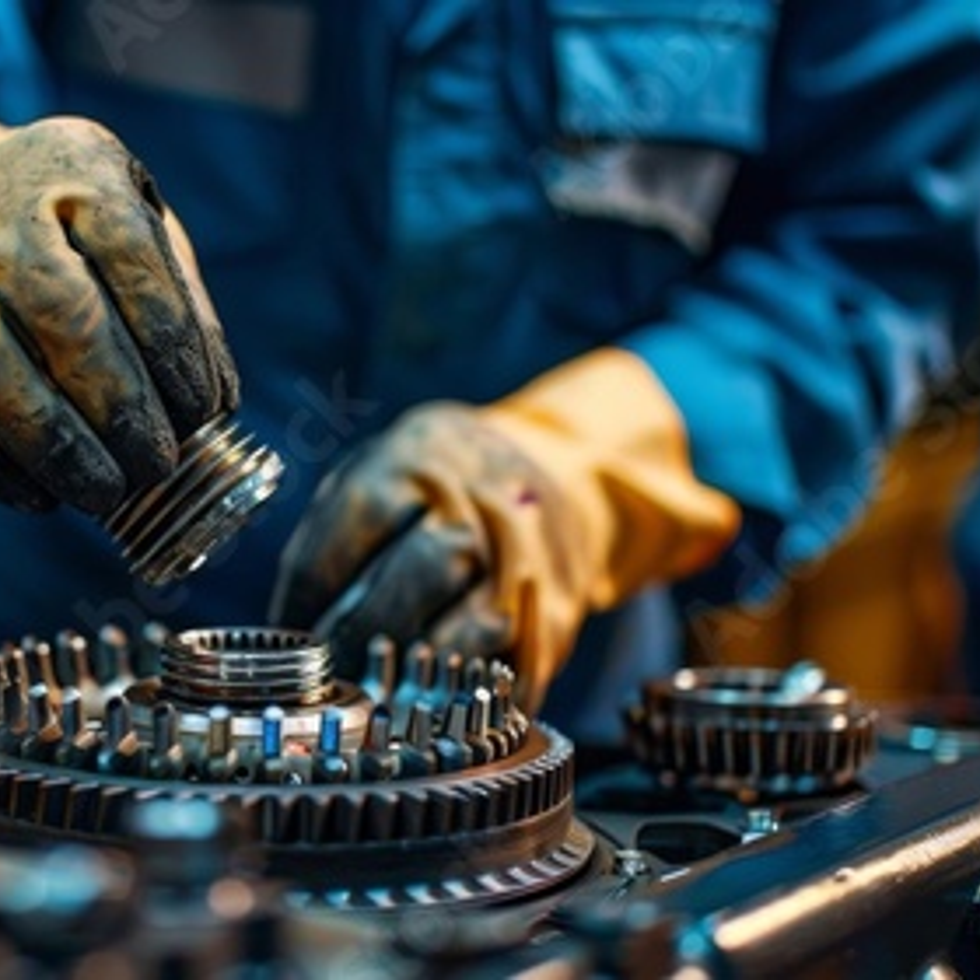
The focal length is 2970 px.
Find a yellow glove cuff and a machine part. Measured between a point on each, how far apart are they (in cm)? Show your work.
Yellow glove cuff: at (621, 470), depth: about 121.6 cm
Machine part: at (281, 771), depth: about 86.0 cm
Gap across the image: about 17.2 cm
Depth gap = 121.6 - 86.0 = 35.6 cm
Total distance = sqrt(gap across the image^2 + depth gap^2) = sqrt(17.2^2 + 35.6^2) = 39.5 cm
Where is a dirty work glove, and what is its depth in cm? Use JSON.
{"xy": [8, 306], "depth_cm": 95.4}
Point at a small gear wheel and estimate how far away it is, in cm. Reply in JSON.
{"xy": [750, 733], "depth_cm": 100.6}
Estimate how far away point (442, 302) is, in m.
1.363
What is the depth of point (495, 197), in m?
1.366
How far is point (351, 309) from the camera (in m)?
1.393
